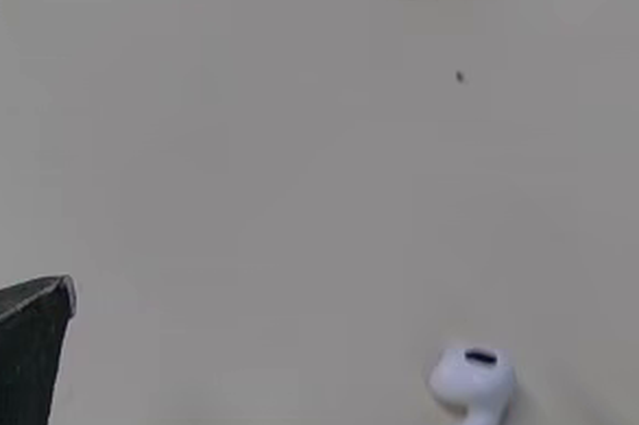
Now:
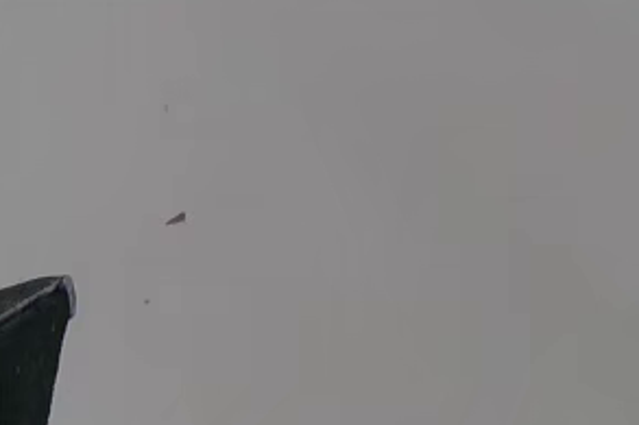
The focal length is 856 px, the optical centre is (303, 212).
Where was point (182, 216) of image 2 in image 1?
out of view
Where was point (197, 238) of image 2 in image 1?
out of view
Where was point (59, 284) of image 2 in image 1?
on the gripper
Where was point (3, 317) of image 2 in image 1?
on the gripper
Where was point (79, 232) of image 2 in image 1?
out of view
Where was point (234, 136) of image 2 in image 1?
out of view
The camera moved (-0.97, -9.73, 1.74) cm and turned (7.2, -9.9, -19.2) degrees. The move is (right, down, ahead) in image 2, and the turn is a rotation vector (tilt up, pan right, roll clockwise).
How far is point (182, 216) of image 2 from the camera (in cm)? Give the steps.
Same point in image 1: out of view, so can't triangulate
Estimated depth ≈ 25.8 cm
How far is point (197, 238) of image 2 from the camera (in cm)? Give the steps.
Same point in image 1: out of view, so can't triangulate
Estimated depth ≈ 25.4 cm
